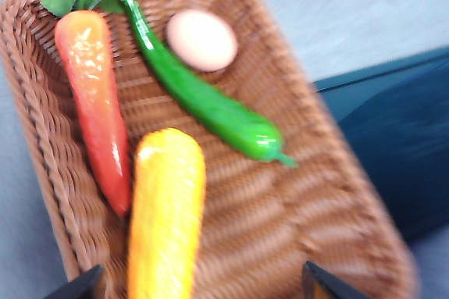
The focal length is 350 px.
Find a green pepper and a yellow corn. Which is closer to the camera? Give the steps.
Green pepper: at (247, 130), depth ~ 26.7 cm
Yellow corn: at (170, 169), depth ~ 23.1 cm
Compare the depths: 23.1 < 26.7
Closer: yellow corn
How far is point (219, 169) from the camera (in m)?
0.289
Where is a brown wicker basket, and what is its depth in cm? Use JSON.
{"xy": [274, 216], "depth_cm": 28.3}
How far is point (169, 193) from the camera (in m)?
0.226
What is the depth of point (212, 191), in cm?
28.3
